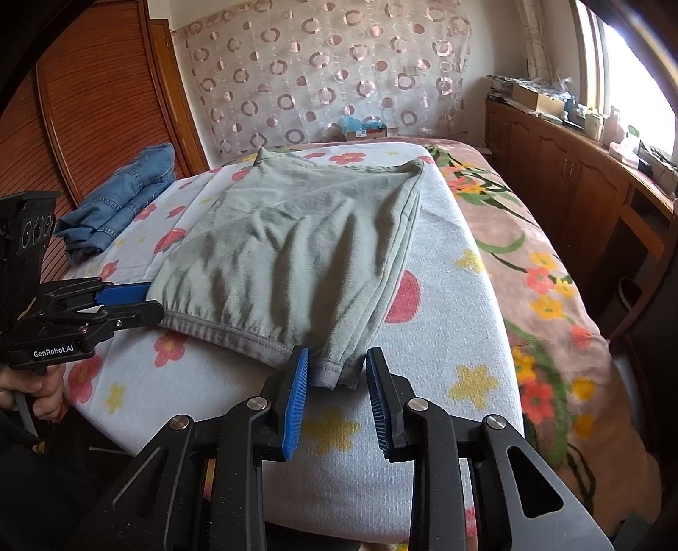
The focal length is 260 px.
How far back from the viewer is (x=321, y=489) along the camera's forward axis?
9.0 cm

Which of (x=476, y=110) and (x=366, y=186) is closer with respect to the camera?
(x=366, y=186)

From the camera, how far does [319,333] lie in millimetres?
137

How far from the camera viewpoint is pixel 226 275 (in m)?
0.172

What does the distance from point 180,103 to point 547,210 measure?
2.679 metres

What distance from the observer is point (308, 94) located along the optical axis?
153.4cm

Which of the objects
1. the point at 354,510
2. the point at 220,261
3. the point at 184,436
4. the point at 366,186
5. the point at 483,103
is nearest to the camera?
the point at 184,436

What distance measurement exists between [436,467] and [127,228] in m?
0.500

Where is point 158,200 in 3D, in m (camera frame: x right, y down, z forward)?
(-0.330, -0.163, 0.378)

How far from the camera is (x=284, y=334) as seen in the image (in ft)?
0.455

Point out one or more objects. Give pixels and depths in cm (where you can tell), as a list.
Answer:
- floral blanket [530,263]: 48.0 cm
- pants [297,254]: 17.7 cm
- wooden sideboard [572,170]

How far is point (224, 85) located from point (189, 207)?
78.87 inches

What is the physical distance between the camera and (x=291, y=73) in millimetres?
1409

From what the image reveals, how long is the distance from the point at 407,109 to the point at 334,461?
2071 mm

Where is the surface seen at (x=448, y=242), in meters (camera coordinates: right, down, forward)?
(0.086, -0.037, 0.192)

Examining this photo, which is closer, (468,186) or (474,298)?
(474,298)

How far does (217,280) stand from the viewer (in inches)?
6.74

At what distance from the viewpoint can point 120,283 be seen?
0.230 metres
